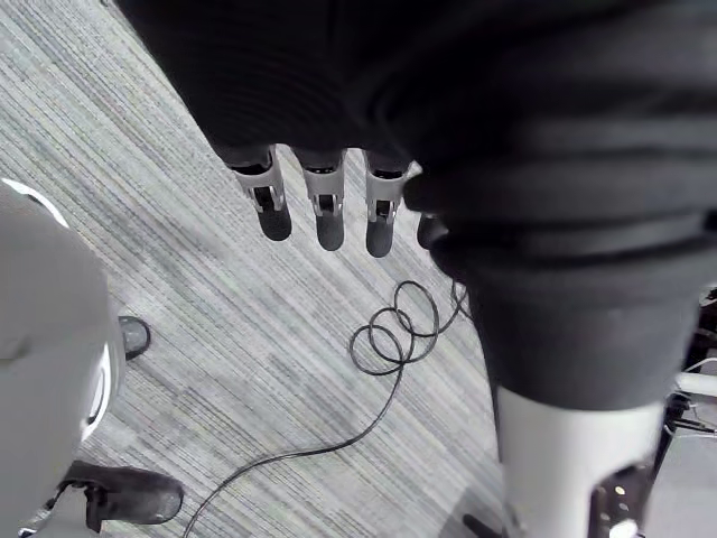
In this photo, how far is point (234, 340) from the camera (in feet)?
1.923

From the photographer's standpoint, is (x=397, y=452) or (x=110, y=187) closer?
(x=110, y=187)

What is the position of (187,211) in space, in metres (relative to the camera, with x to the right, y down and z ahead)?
(-0.302, -0.117, 0.567)

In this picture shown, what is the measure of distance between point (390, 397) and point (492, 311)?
0.683m

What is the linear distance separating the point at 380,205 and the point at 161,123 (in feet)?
1.895

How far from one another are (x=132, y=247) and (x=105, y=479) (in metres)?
0.341

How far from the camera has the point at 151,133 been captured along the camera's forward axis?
1.813 ft

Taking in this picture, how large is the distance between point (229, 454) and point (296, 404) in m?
0.131

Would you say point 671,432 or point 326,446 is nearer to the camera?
point 326,446

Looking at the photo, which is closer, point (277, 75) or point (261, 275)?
point (277, 75)

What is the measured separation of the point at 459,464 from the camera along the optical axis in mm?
754

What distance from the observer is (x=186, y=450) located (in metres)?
0.545

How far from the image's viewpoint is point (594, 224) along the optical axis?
0.160ft

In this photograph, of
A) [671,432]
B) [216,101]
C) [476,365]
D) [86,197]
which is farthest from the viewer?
[671,432]

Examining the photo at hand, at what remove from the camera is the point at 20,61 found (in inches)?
19.14

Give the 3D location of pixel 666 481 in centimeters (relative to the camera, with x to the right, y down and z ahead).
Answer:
(76.8, 51.6, 87.8)

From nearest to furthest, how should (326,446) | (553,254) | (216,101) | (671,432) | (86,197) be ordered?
(553,254)
(216,101)
(86,197)
(326,446)
(671,432)

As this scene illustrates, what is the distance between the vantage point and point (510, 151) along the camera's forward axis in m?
0.049

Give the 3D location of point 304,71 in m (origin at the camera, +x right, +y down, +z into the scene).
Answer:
(-0.012, -0.038, 0.061)

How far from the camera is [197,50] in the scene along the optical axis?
60 mm

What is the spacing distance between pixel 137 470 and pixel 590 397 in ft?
2.153

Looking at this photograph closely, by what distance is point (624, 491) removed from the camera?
6.6 cm

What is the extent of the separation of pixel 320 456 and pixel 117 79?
0.724 meters
